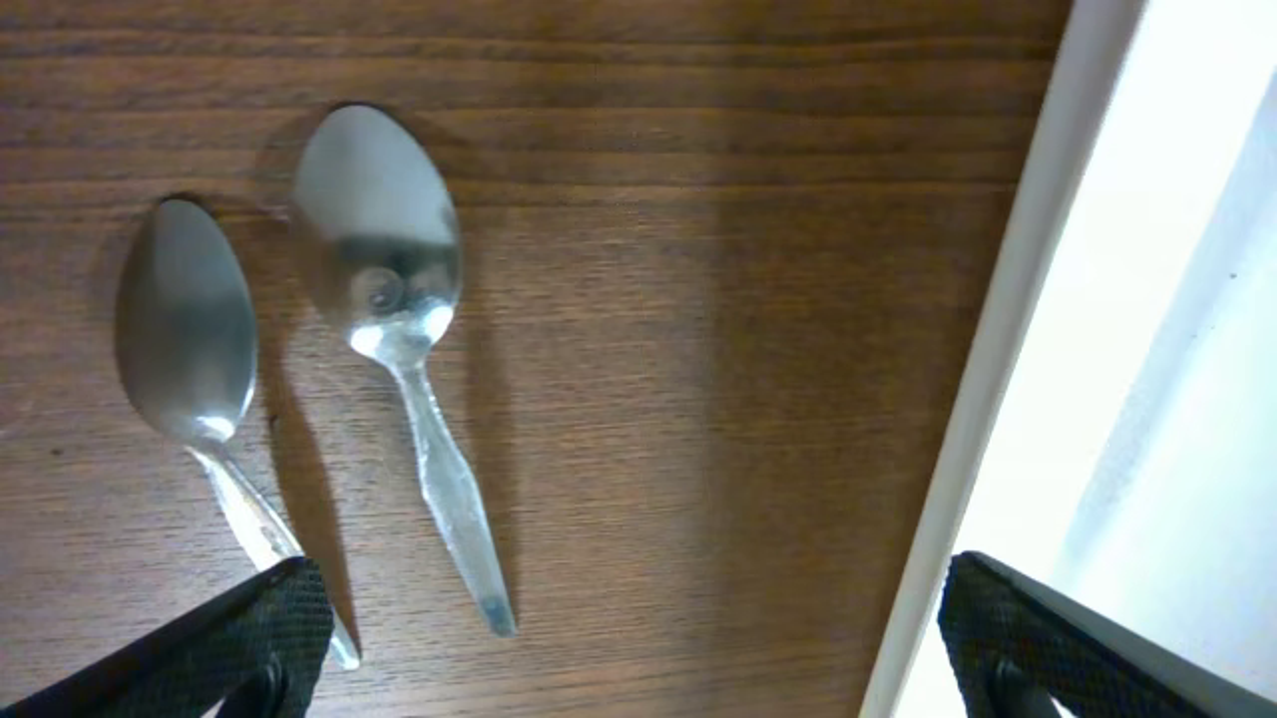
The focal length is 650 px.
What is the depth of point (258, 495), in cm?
14.8
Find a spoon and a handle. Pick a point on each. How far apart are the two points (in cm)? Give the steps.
Spoon: at (184, 318), depth: about 11.4 cm
Handle: at (449, 487), depth: about 15.1 cm
Offset across the image: about 5.2 cm
Depth offset = 15.1 - 11.4 = 3.7 cm
Total distance = sqrt(offset across the image^2 + depth offset^2) = sqrt(5.2^2 + 3.7^2) = 6.4 cm
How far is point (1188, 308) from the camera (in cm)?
13.8
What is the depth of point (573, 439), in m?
0.148
